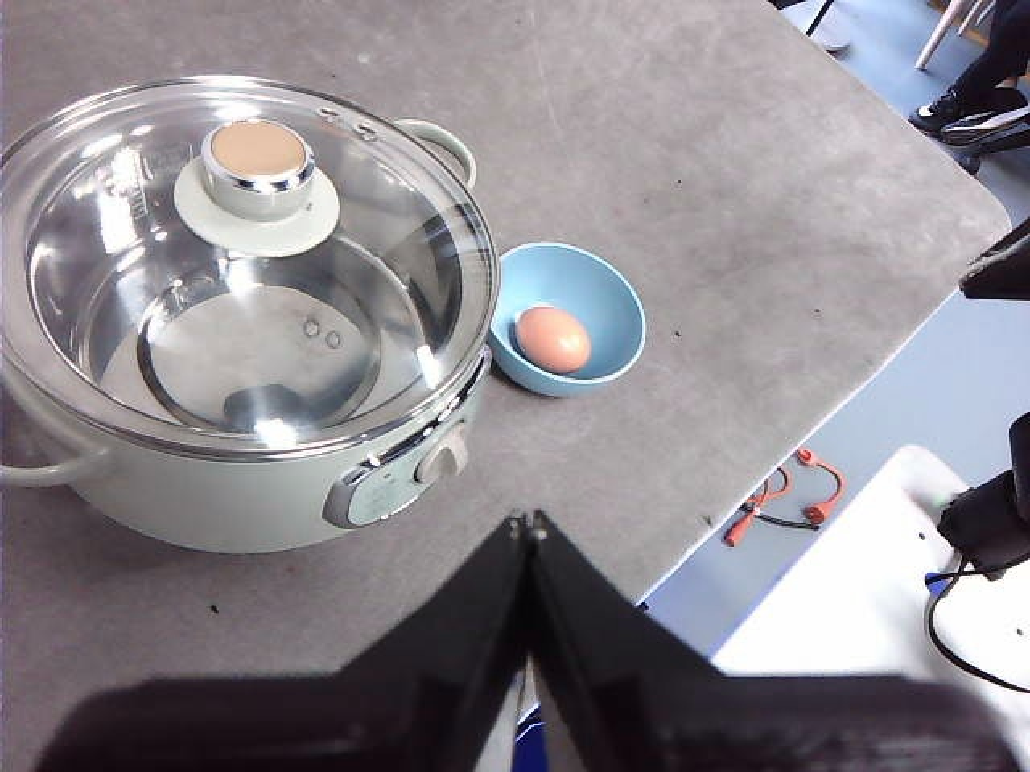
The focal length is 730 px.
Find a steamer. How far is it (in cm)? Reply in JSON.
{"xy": [227, 467], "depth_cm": 31.1}
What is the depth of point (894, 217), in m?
0.747
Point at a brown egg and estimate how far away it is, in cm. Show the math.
Position in the image: (551, 338)
Edges: (524, 310), (581, 367)
Apparent size = sqrt((581 - 524)**2 + (367 - 310)**2) = 81 px
True size ~ 5.8 cm
Depth = focal length * true size / apparent size = 730 * 5.8 / 81 = 52.3 cm
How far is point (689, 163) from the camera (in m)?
0.714
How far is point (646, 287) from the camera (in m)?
0.611
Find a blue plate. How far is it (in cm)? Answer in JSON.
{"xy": [620, 314], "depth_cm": 52.6}
